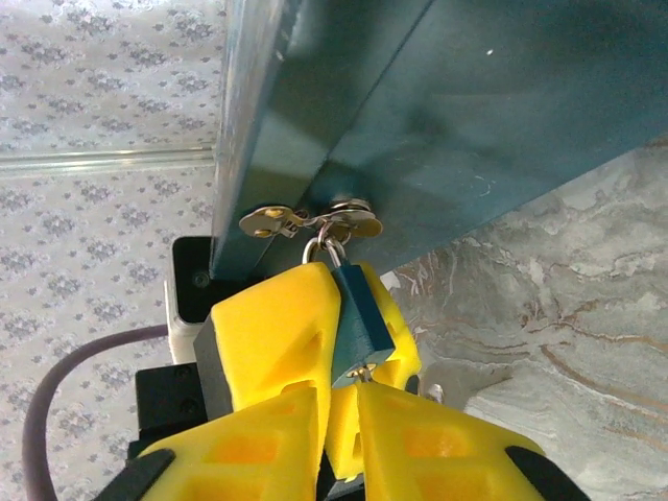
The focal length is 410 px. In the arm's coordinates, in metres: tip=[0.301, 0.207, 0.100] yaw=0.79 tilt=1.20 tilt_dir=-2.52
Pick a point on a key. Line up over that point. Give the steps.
Key: pixel (361, 373)
Going straight down, the gripper lands at: (599, 333)
Error right in the image: about -0.007 m
Error up in the image: about 0.003 m
Image right, in the arm's axes = (cos(yaw), sin(yaw)) = (cos(0.79), sin(0.79)) = (0.704, 0.710)
Image up, in the arm's axes = (-sin(yaw), cos(yaw)) = (-0.710, 0.704)
Move = error right * image right + error up * image up = -0.007 * (0.704, 0.710) + 0.003 * (-0.710, 0.704) = (-0.007, -0.003) m
Target = tip + move = (0.301, 0.207) + (-0.007, -0.003) = (0.294, 0.204) m
Length of the move = sqrt((-0.007)^2 + (-0.003)^2) = 0.008 m
Lined up already (within 0.02 m)? 0.008 < 0.02, so yes
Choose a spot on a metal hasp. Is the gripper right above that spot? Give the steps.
Metal hasp: pixel (312, 221)
Going straight down, the gripper lands at: (599, 333)
Error right in the image: about -0.027 m
Error up in the image: about 0.038 m
Image right, in the arm's axes = (cos(yaw), sin(yaw)) = (cos(0.79), sin(0.79)) = (0.704, 0.710)
Image up, in the arm's axes = (-sin(yaw), cos(yaw)) = (-0.710, 0.704)
Move = error right * image right + error up * image up = -0.027 * (0.704, 0.710) + 0.038 * (-0.710, 0.704) = (-0.046, 0.008) m
Target = tip + move = (0.301, 0.207) + (-0.046, 0.008) = (0.255, 0.215) m
Length of the move = sqrt((-0.046)^2 + 0.008^2) = 0.047 m
Lined up (within 0.02 m)? 0.047 >= 0.02, so no
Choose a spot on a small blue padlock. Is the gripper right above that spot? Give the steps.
Small blue padlock: pixel (360, 313)
Going straight down, the gripper lands at: (599, 333)
Error right in the image: about -0.008 m
Error up in the image: about 0.018 m
Image right, in the arm's axes = (cos(yaw), sin(yaw)) = (cos(0.79), sin(0.79)) = (0.704, 0.710)
Image up, in the arm's axes = (-sin(yaw), cos(yaw)) = (-0.710, 0.704)
Move = error right * image right + error up * image up = -0.008 * (0.704, 0.710) + 0.018 * (-0.710, 0.704) = (-0.018, 0.007) m
Target = tip + move = (0.301, 0.207) + (-0.018, 0.007) = (0.283, 0.214) m
Length of the move = sqrt((-0.018)^2 + 0.007^2) = 0.019 m
Lined up (within 0.02 m)? 0.019 < 0.02, so yes
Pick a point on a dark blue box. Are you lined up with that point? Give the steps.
Dark blue box: pixel (449, 104)
Going straight down, the gripper lands at: (599, 333)
Error right in the image: about 0.018 m, ignoring height (the point only appears left of the landing spot because of the viewpoint)
Error up in the image: about 0.064 m
Image right, in the arm's axes = (cos(yaw), sin(yaw)) = (cos(0.79), sin(0.79)) = (0.704, 0.710)
Image up, in the arm's axes = (-sin(yaw), cos(yaw)) = (-0.710, 0.704)
Move = error right * image right + error up * image up = 0.018 * (0.704, 0.710) + 0.064 * (-0.710, 0.704) = (-0.033, 0.058) m
Target = tip + move = (0.301, 0.207) + (-0.033, 0.058) = (0.268, 0.265) m
Length of the move = sqrt((-0.033)^2 + 0.058^2) = 0.067 m
Lined up (within 0.02 m)? 0.067 >= 0.02, so no
